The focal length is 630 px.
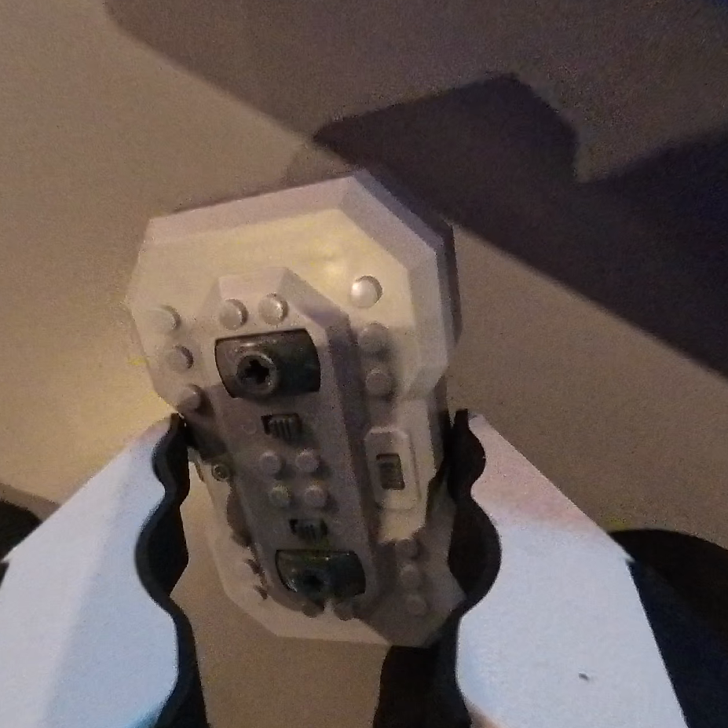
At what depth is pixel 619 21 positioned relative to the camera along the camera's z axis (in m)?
0.15

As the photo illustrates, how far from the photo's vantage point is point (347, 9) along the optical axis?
0.16m

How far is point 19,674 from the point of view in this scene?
0.215 feet

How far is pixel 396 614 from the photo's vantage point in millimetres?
137

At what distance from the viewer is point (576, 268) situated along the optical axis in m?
0.17

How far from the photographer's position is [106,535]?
90mm

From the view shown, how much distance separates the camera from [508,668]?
0.07 meters

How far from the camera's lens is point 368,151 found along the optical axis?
16.5cm
